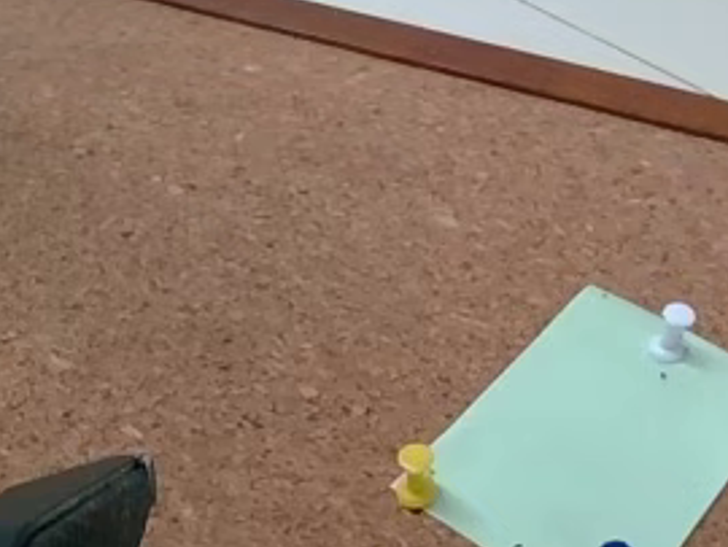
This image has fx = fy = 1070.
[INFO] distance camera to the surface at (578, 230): 25.9cm
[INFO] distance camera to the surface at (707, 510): 19.6cm
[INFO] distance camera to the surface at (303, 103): 29.9cm
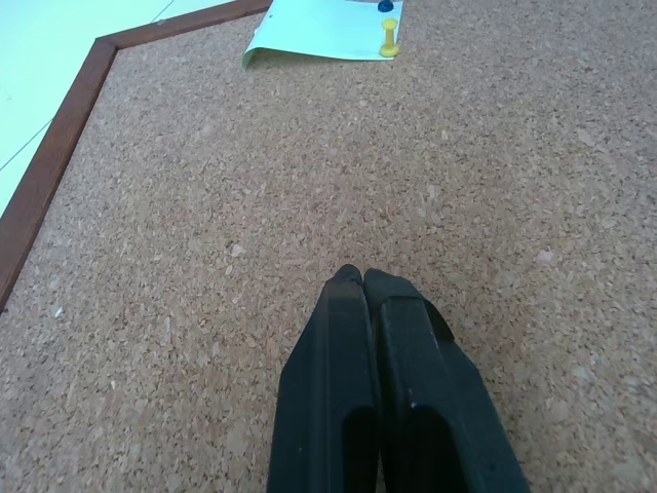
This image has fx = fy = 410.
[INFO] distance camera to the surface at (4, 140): 21.5cm
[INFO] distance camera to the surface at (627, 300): 9.3cm
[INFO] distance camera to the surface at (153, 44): 22.2cm
